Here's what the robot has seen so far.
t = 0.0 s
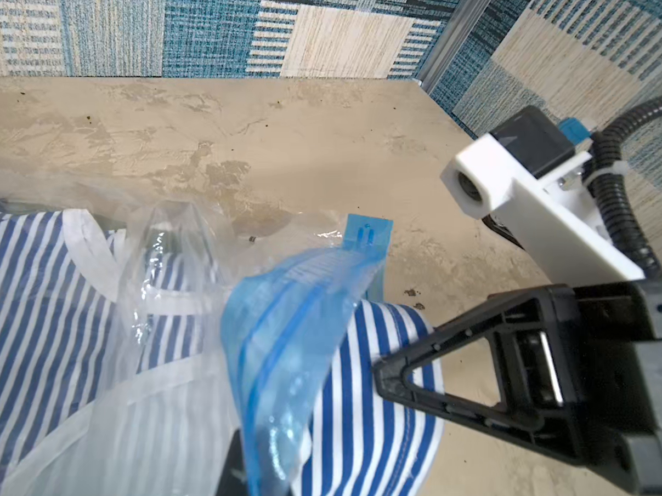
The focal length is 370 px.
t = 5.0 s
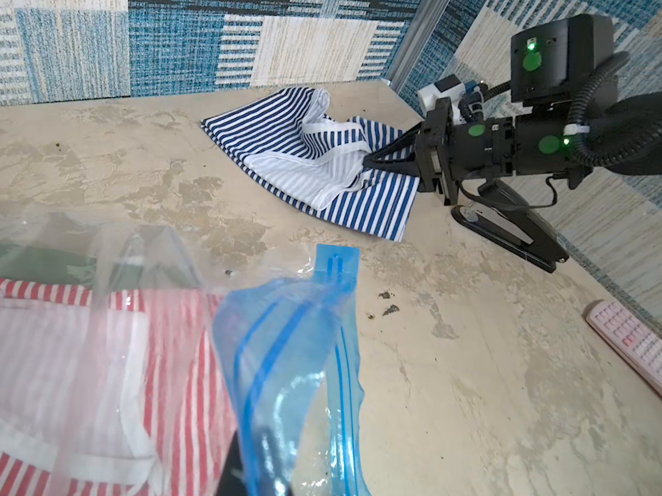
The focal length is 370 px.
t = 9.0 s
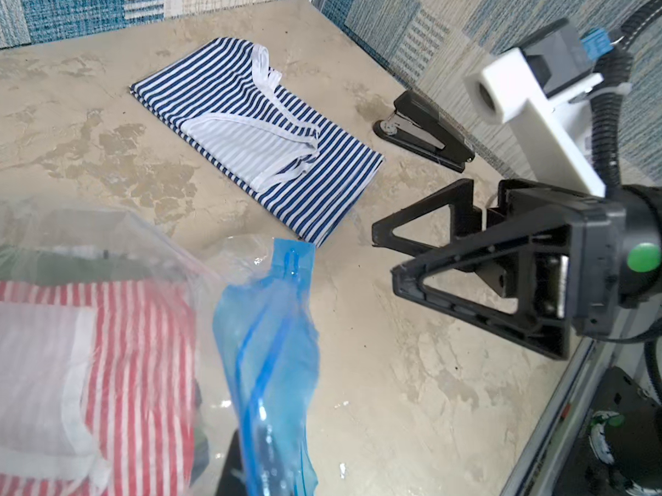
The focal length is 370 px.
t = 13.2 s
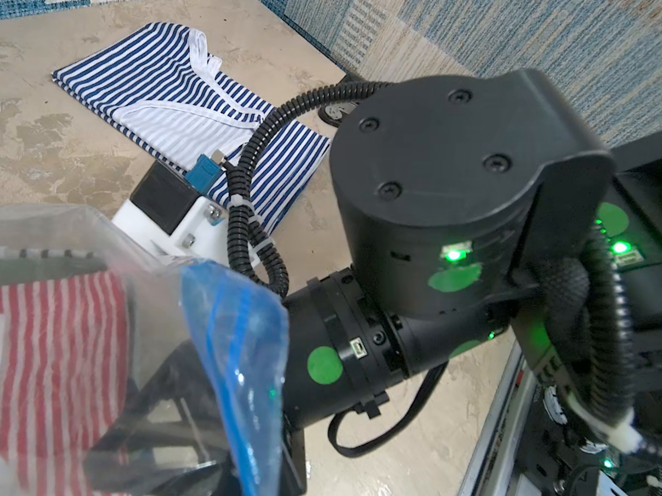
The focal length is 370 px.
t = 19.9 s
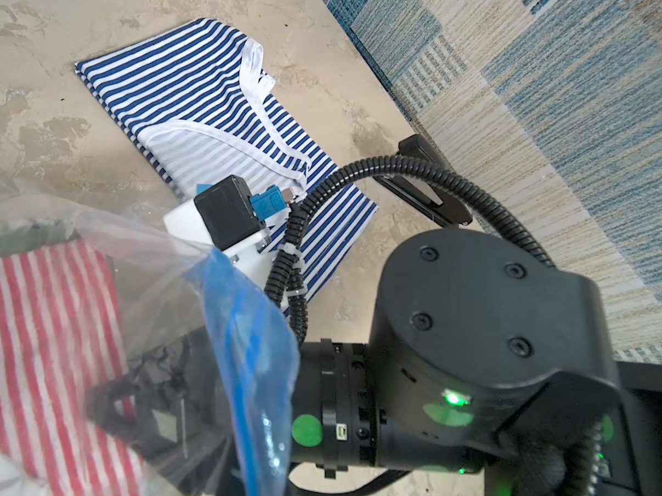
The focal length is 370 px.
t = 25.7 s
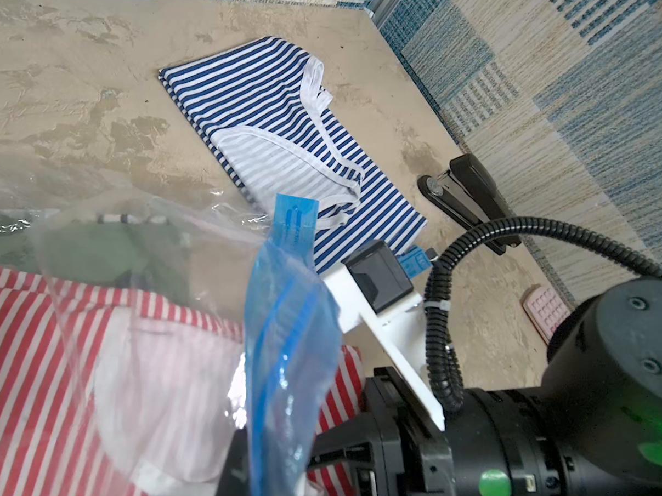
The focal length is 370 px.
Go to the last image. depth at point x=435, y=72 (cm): 68.3
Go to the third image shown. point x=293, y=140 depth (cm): 48.4
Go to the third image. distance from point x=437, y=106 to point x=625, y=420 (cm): 49.9
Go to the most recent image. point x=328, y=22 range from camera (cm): 59.7
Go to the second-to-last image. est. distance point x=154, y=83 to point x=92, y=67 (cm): 5.9
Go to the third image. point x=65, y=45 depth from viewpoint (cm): 42.3
